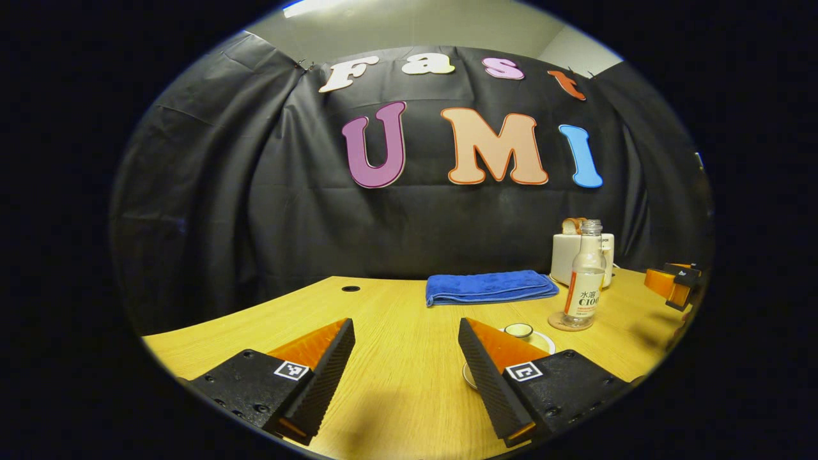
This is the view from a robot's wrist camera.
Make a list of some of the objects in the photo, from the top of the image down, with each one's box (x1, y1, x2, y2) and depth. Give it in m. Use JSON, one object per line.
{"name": "purple letter", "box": [342, 102, 406, 188], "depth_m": 0.652}
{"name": "orange letter", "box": [441, 108, 548, 185], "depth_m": 0.561}
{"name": "white toaster", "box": [550, 233, 614, 288], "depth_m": 0.442}
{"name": "blue towel", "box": [426, 270, 559, 307], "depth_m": 0.448}

